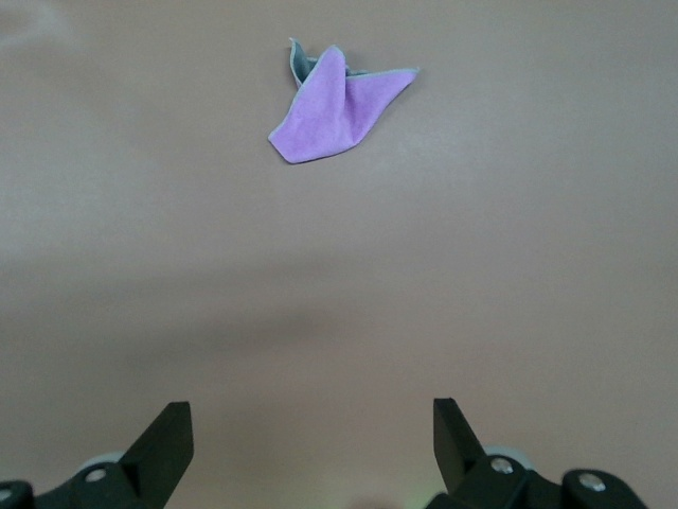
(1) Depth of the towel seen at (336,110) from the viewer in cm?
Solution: around 60.5 cm
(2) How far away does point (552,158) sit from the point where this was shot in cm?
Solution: around 62.1 cm
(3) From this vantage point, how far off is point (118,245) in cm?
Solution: around 66.3 cm
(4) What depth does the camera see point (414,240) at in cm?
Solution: around 64.5 cm
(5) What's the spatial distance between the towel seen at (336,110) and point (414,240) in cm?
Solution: around 22.9 cm
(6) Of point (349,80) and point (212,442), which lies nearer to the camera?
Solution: point (349,80)
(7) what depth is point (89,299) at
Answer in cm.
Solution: around 67.6 cm
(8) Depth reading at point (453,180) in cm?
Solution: around 63.1 cm
